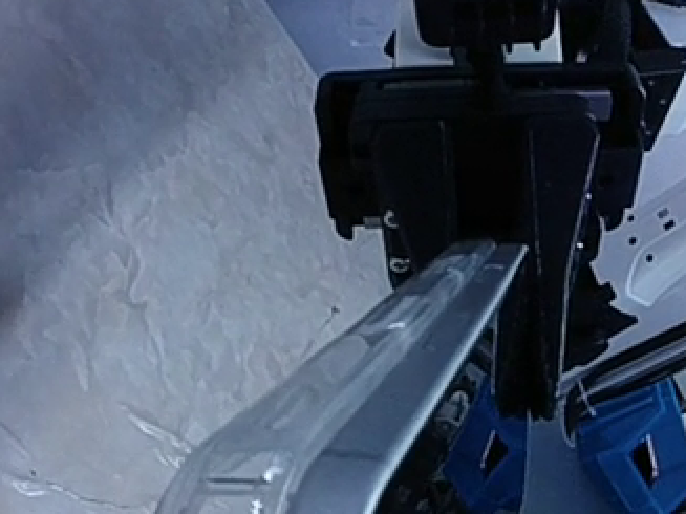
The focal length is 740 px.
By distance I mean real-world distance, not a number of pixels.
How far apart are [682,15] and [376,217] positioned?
20.6cm

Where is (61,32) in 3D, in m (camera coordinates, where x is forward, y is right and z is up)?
(0.343, -0.142, 0.112)

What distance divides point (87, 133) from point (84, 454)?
0.15m

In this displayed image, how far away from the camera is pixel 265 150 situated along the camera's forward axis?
19.23 inches

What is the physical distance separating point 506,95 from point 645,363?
2.316ft

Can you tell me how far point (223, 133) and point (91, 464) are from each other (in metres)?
0.25

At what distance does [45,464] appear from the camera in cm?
23.2

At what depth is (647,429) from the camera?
2.611 feet

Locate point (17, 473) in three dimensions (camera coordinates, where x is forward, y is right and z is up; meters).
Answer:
(0.220, -0.106, -0.071)

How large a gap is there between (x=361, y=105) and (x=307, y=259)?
0.873 ft

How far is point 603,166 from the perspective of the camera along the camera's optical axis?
0.735ft

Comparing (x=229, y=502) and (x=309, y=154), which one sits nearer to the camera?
(x=229, y=502)

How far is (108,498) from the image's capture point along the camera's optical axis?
249 millimetres

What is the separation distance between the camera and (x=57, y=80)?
328 mm

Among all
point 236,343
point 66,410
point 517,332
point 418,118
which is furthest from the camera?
point 236,343

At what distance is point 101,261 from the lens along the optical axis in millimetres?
304

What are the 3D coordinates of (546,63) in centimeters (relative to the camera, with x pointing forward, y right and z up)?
(21.5, 6.2, 5.9)

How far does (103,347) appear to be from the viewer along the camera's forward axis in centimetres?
28.3

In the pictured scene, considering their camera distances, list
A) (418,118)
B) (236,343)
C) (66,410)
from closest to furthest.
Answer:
(418,118)
(66,410)
(236,343)

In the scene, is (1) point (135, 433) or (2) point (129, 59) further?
(2) point (129, 59)

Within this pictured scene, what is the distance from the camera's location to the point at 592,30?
0.872 feet

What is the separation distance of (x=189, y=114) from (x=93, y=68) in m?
0.08

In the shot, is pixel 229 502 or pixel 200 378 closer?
pixel 229 502
